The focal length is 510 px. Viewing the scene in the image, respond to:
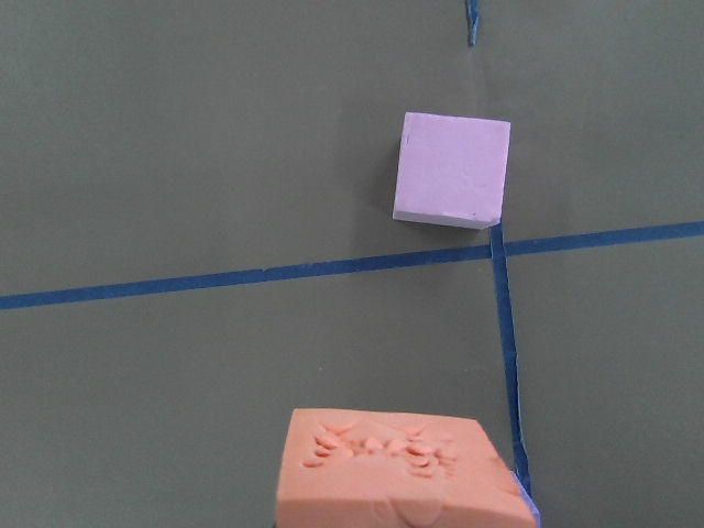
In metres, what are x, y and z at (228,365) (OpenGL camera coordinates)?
(-0.089, -0.071, -0.369)

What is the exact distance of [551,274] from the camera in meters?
0.36

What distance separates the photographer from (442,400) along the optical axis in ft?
1.19

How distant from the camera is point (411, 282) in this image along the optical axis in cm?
36.1

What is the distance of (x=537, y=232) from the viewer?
0.36 m

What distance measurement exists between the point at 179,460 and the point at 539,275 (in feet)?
0.95

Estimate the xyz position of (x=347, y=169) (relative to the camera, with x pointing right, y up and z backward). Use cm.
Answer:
(-0.4, 6.9, -36.3)

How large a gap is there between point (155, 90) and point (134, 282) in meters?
0.14

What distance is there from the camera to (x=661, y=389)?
0.35 meters

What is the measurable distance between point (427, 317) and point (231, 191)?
166mm

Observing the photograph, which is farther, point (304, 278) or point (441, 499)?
point (304, 278)

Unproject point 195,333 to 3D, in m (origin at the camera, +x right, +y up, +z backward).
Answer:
(-0.114, -0.048, -0.369)

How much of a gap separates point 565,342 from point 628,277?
6.2 cm

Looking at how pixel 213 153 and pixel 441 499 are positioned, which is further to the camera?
pixel 213 153

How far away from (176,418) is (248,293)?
0.345 feet

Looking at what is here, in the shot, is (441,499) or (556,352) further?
(556,352)

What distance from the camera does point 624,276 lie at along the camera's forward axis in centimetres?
35.4

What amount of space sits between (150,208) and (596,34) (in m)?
0.34

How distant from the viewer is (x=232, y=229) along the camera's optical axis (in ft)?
1.21

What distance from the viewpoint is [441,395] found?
1.185 feet

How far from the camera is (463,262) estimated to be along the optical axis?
0.36 m
